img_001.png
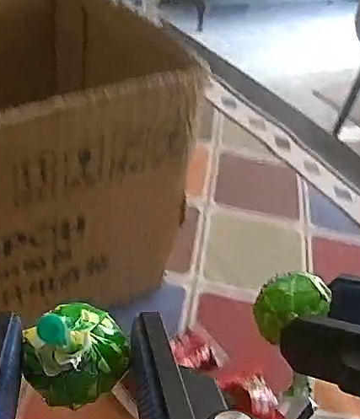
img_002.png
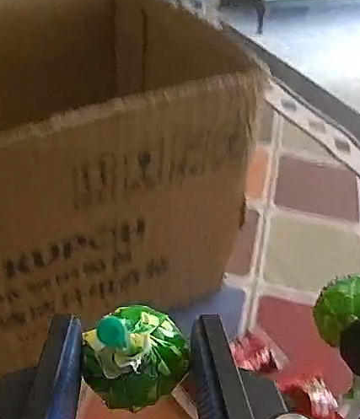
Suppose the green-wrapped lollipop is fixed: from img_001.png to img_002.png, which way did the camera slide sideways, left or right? left
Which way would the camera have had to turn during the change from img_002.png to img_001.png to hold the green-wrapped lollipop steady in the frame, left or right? left
